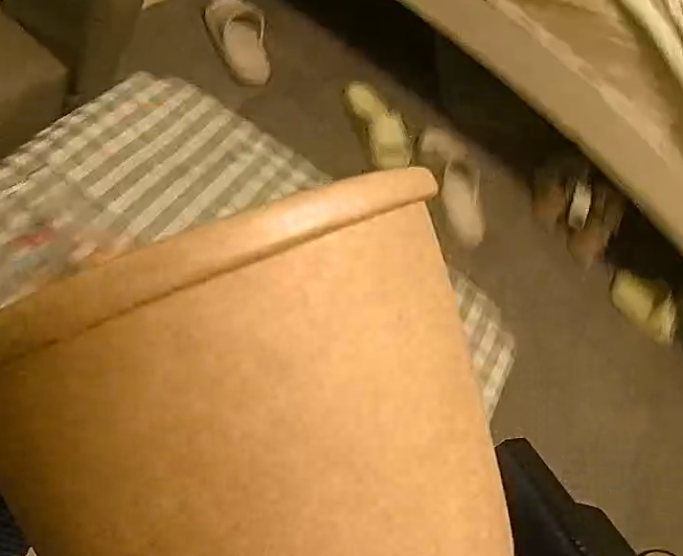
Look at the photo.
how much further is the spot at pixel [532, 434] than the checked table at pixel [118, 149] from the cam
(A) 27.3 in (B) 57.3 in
A
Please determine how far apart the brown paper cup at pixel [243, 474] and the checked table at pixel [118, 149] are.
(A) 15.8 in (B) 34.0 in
A
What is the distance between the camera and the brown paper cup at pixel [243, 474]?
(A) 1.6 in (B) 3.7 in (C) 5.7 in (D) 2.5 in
D
